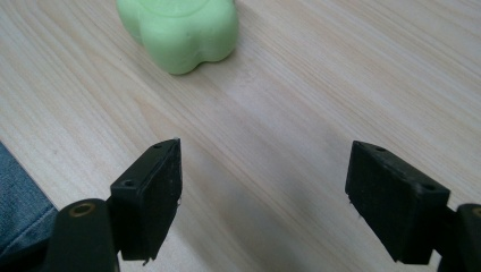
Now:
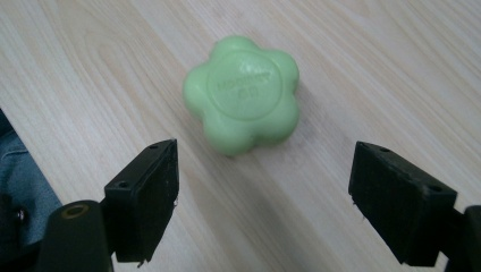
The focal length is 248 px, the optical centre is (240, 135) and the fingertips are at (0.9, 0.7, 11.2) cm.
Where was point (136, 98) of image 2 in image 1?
[81, 40]
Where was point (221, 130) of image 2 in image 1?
[156, 30]
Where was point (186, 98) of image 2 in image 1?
[120, 9]
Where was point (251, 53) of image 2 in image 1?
out of view
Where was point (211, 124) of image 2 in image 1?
[146, 27]
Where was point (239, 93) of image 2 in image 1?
out of view
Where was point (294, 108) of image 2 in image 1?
[227, 4]
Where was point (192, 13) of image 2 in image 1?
out of view
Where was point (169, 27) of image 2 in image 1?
out of view
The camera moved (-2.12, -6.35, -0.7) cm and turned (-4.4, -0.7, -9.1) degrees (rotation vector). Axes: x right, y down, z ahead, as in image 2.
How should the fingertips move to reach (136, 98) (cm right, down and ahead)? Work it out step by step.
Match in image 1: (81, 40)
Lens distortion: small
Without the rotation = (81, 40) rotated by (4.4, 0.7, 9.1) degrees = (98, -6)
Shift in y = -6 - 98 = -104 px
Pixels from centre = -6 - 135 = -141 px
Depth = (focal length * move down - pixels from centre * move ahead) / shift = (248 * (-6.35) - (-141) * (-0.7)) / (-104) = (-1574.8 - 98.7) / (-104) = -1673.5 / (-104) = 16.1 cm
Right of the camera = (x - centre x) * depth / focal length = (136 - 240) * 16.1 / 248 = -6.8 cm
Down from the camera = (y - centre y) * depth / focal length = (98 - 135) * 16.1 / 248 = -2.4 cm
Offset = (right, down, depth) - fingertips = (-6.8, -2.4, 16.1) - (0.9, 0.7, 11.2) = (-7.7, -3.1, 4.9) cm
Would closing now pinch that exact spot? no
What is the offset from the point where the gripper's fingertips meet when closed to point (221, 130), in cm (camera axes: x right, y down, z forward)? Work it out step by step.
Match in image 1: (156, 30)
Lens distortion: small
Without the rotation = (156, 30) rotated by (4.4, 0.7, 9.1) degrees = (176, -5)
Shift in y = -5 - 130 = -135 px
Pixels from centre = -5 - 135 = -140 px
Depth = (focal length * move down - pixels from centre * move ahead) / shift = (248 * (-6.35) - (-140) * (-0.7)) / (-135) = (-1574.8 - 98) / (-135) = -1672.8 / (-135) = 12.4 cm
Right of the camera = (x - centre x) * depth / focal length = (221 - 240) * 12.4 / 248 = -0.9 cm
Down from the camera = (y - centre y) * depth / focal length = (130 - 135) * 12.4 / 248 = -0.2 cm
Offset = (right, down, depth) - fingertips = (-0.9, -0.2, 12.4) - (0.9, 0.7, 11.2) = (-1.8, -0.9, 1.2) cm
Would closing now pinch that exact spot? maybe
